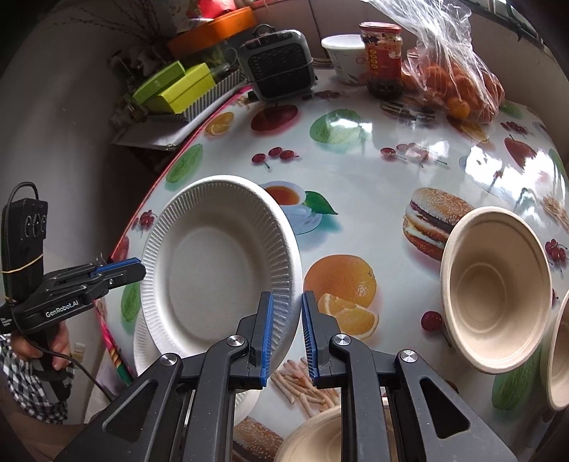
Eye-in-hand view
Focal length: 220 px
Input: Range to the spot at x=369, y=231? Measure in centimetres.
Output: 20.1
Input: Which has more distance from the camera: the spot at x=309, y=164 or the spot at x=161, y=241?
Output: spot at x=309, y=164
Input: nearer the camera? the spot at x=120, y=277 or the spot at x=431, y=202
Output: spot at x=120, y=277
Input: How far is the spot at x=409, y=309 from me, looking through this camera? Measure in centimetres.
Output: 16.0
